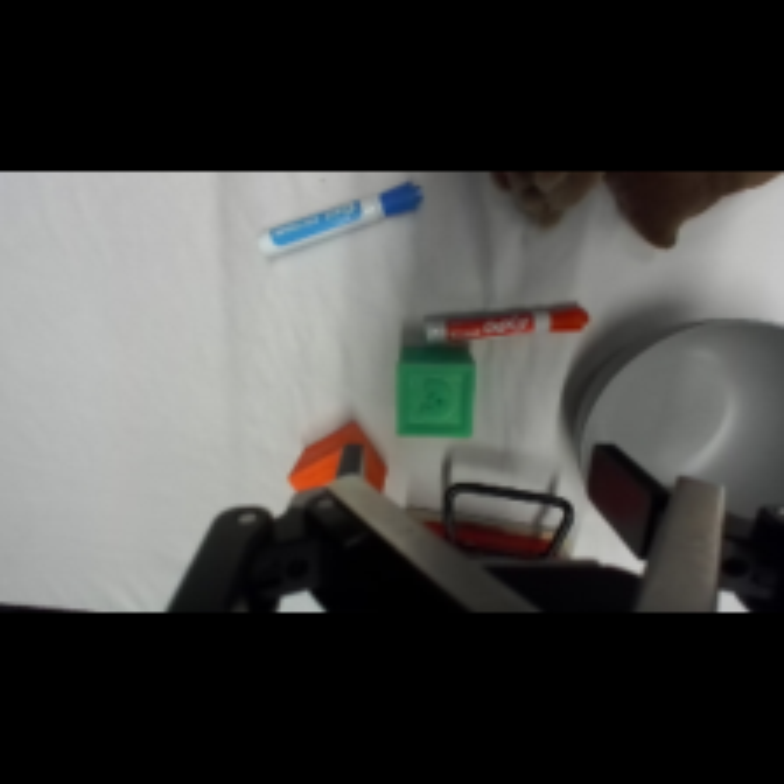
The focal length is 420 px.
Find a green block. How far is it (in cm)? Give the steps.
Pixel: (435, 386)
Endpoints: (400, 392), (474, 392)
Apparent size = 474 - 400 = 74 px
Actual size ≈ 5.4 cm
Distance from the camera = focal length · actual size / apparent size = 420 · 5.4 / 74 = 30.6 cm
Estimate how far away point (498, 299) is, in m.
0.33
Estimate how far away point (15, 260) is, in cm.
34.5
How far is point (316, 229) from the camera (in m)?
0.31
